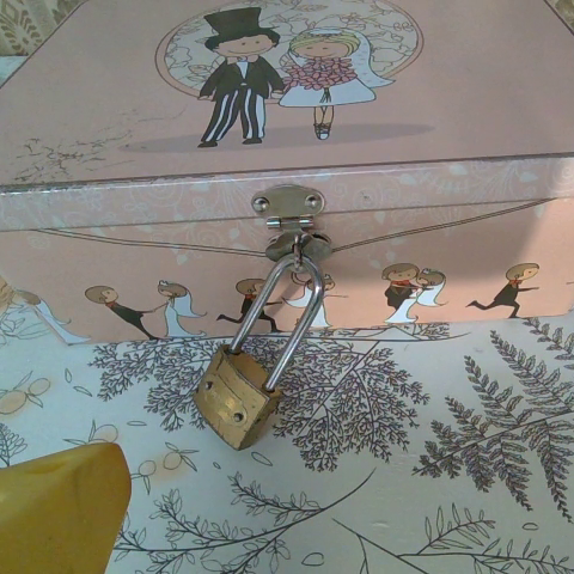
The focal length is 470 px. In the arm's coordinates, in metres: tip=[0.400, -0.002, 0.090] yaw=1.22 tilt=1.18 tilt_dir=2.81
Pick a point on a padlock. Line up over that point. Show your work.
Padlock: at (237, 401)
Spot straight below the gripper: (369, 557)
Offset right in the image ≈ -0.045 m
Offset up in the image ≈ 0.045 m
Image right, in the arm's axes = (cos(yaw), sin(yaw)) = (cos(1.22), sin(1.22)) = (0.344, 0.939)
Image up, in the arm's axes = (-sin(yaw), cos(yaw)) = (-0.939, 0.344)
Move = offset right × image right + offset up × image up = -0.045 × (0.344, 0.939) + 0.045 × (-0.939, 0.344) = (-0.058, -0.027) m
Goal = tip + move = (0.400, -0.002) + (-0.058, -0.027) = (0.342, -0.029) m
Length of the move = √((-0.058)² + (-0.027)²) = 0.064 m
Lined up to begin with (within 0.02 m)? 0.064 ≥ 0.02, so no
